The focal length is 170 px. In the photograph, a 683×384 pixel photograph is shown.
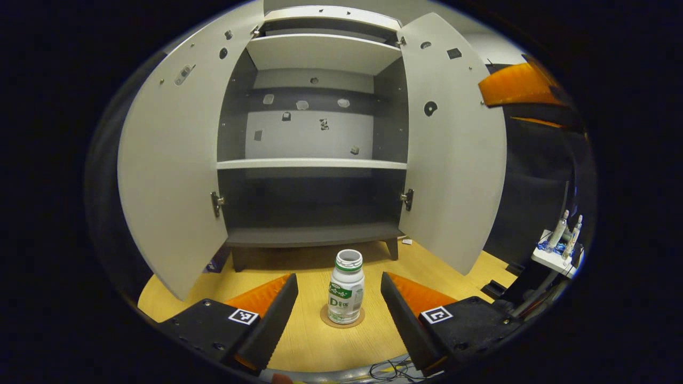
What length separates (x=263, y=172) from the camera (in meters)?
0.548

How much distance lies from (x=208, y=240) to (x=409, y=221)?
457mm

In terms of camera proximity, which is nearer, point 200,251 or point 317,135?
point 200,251

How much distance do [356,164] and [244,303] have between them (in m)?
0.348

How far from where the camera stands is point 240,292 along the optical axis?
11.50 inches

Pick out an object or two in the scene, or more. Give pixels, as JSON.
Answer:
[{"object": "round coaster", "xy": [343, 326]}, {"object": "table", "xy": [309, 347]}]

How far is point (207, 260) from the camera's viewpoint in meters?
0.218

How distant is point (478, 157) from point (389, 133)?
353 millimetres

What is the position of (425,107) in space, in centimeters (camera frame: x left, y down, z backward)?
(-19.3, -22.7, -30.8)

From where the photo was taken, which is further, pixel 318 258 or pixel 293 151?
pixel 293 151

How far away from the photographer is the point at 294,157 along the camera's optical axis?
0.600 m

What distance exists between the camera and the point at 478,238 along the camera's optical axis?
0.687 ft

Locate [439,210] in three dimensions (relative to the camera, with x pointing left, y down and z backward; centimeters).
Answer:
(-20.2, 3.8, -30.7)

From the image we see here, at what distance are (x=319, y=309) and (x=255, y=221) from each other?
0.318 metres

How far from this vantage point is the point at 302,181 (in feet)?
1.931

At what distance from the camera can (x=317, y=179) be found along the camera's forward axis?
0.598 metres

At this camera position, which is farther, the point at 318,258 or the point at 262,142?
the point at 262,142

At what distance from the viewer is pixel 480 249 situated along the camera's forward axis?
200 mm
